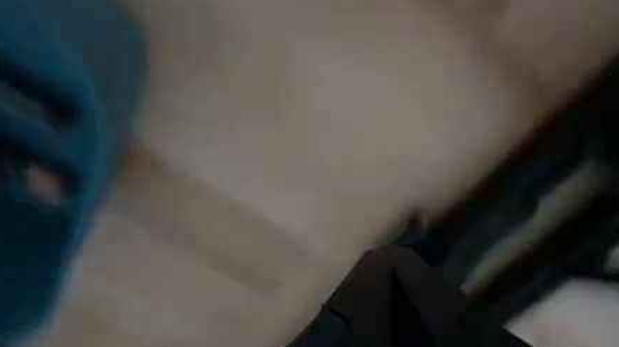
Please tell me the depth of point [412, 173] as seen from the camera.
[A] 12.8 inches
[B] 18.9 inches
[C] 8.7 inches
[C]
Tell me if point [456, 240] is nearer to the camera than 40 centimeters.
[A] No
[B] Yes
[B]
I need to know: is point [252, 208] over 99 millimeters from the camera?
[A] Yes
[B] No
[A]
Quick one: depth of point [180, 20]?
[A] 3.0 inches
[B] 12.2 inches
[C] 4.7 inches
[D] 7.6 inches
[D]
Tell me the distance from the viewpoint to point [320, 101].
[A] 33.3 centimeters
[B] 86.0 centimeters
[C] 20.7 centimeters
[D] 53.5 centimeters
[C]
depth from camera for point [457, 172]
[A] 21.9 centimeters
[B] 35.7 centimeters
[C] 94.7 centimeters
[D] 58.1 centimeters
[A]
